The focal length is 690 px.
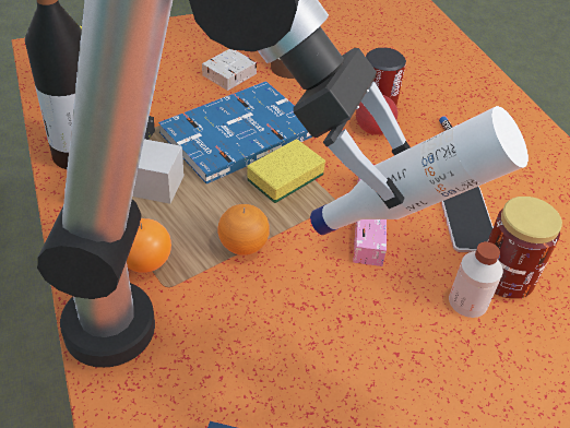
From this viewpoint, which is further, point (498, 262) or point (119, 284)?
point (498, 262)

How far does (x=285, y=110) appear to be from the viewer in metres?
1.27

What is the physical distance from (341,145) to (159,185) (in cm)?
53.0

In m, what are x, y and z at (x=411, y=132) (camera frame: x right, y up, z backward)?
(0.234, 0.151, -1.286)

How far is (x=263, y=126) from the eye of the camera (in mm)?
1237

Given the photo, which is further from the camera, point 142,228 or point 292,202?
point 292,202

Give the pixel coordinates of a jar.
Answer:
(524, 244)

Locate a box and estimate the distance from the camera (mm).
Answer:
(158, 171), 1074 mm

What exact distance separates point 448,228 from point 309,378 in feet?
1.18

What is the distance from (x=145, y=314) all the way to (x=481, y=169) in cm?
50.6

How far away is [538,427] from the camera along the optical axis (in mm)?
891

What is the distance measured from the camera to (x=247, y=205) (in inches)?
40.68

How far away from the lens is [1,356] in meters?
1.81

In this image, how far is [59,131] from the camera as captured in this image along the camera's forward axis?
110.2 cm

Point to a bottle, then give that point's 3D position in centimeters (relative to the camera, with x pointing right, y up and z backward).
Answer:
(54, 68), at (-34.4, 21.7, -101.4)

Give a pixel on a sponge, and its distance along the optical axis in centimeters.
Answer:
(285,170), 114.2 centimeters

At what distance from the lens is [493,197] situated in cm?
117.8

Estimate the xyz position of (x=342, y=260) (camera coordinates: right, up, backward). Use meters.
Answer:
(0.087, -0.071, -1.062)

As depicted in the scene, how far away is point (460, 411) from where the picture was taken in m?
0.90

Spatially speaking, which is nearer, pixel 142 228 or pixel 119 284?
pixel 119 284

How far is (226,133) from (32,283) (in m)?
1.04
